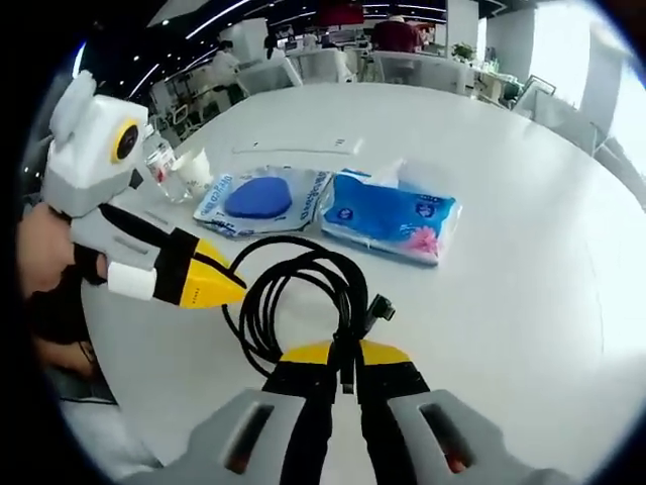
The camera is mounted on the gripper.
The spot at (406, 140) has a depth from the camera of 37.1 cm.
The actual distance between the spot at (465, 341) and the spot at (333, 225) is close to 18.9 cm.
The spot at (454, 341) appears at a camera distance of 17.0 cm.
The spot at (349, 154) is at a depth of 35.6 cm.
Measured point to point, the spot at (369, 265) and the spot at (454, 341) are 12.1 cm apart.
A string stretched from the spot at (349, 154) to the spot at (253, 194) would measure 18.0 cm.
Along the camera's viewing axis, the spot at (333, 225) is 24.1 cm out.
